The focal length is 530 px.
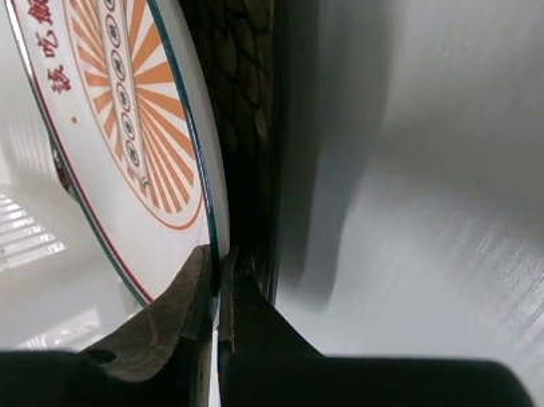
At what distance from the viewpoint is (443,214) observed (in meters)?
0.140

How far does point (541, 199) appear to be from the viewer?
11.9cm

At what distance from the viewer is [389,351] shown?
174mm

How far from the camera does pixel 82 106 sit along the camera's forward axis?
239 millimetres

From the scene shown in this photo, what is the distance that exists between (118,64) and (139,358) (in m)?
0.150

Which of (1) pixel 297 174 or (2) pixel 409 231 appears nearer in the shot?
(2) pixel 409 231

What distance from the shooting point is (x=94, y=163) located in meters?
0.252

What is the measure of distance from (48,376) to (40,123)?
40.4cm

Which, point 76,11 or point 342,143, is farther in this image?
point 76,11

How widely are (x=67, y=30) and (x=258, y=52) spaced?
0.107 meters

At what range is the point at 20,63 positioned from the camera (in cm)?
38.6

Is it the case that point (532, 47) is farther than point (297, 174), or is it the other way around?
point (297, 174)

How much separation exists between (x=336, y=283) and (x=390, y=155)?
0.186 ft

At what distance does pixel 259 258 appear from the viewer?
7.22 inches

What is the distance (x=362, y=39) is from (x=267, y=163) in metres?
0.049

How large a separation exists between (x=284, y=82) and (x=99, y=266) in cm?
20.9

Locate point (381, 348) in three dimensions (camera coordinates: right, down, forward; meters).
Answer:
(0.036, 0.048, 0.177)

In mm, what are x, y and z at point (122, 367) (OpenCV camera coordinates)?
(-20, 22, 69)

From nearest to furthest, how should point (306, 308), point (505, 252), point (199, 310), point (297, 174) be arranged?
point (199, 310) < point (505, 252) < point (297, 174) < point (306, 308)

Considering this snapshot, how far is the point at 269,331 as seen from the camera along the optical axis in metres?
0.088

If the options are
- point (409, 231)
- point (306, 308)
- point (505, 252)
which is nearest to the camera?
point (505, 252)

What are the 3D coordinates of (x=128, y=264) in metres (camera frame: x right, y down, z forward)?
(-0.071, 0.031, 0.258)

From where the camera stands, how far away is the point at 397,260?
0.158 metres
